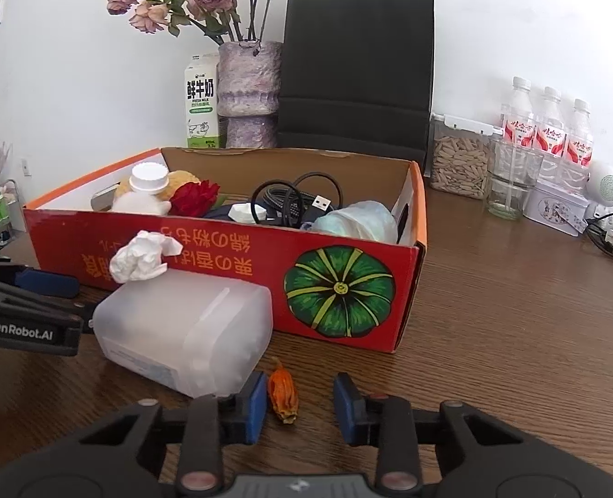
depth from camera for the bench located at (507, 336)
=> Estimated at 20.8 cm.
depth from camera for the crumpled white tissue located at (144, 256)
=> Estimated at 16.3 cm.
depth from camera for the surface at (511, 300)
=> Estimated at 24.9 cm.
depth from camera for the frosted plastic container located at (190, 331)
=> Estimated at 14.2 cm.
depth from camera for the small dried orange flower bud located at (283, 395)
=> Estimated at 14.7 cm.
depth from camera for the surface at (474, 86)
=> Estimated at 51.8 cm.
